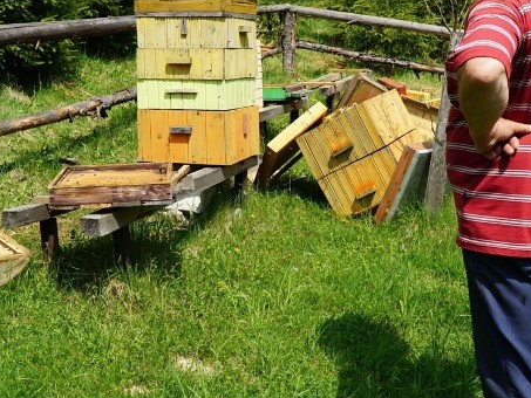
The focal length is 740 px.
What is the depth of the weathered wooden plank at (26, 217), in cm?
377.9
